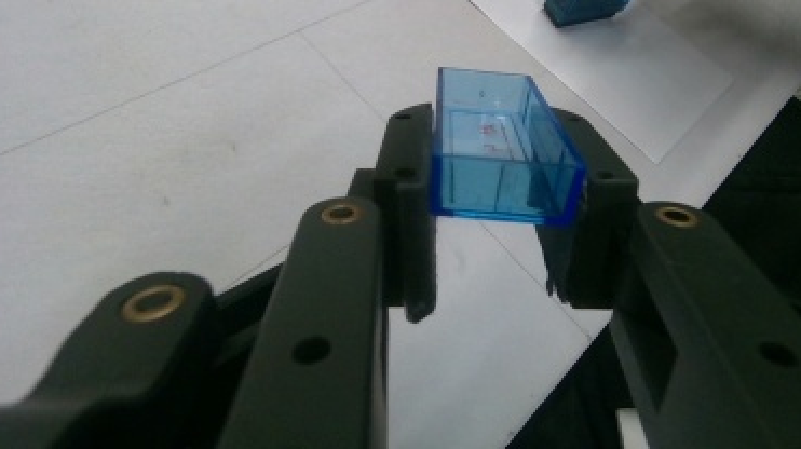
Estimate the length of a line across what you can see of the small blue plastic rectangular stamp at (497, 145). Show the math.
Real size ≈ 2.8 cm
Edge pixels: (434, 140), (576, 153)
Size in the image = sqrt((576 - 434)^2 + (153 - 140)^2) = 143 px
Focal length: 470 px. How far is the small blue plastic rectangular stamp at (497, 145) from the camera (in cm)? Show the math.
Depth = focal length * real size / size in the image = 470 * 2.8 / 143 = 9.2 cm
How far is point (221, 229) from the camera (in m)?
0.177
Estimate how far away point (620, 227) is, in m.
0.089
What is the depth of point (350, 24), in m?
0.244
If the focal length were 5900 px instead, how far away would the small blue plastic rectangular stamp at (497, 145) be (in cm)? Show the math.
Depth = focal length * real size / size in the image = 5900 * 2.8 / 143 = 115.5 cm
